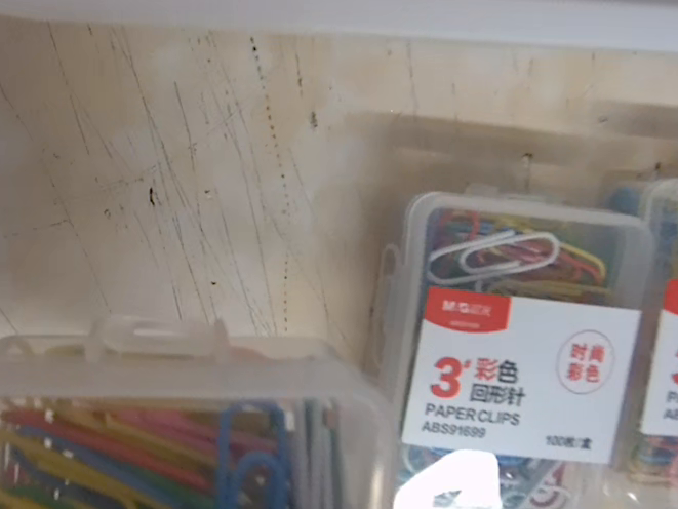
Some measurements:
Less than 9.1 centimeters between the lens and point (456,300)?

Nope

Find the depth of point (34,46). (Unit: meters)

0.139

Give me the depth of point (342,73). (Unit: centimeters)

16.2

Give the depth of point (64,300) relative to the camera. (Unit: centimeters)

15.0

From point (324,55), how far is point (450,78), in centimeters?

3.0

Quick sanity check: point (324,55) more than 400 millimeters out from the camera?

Nope

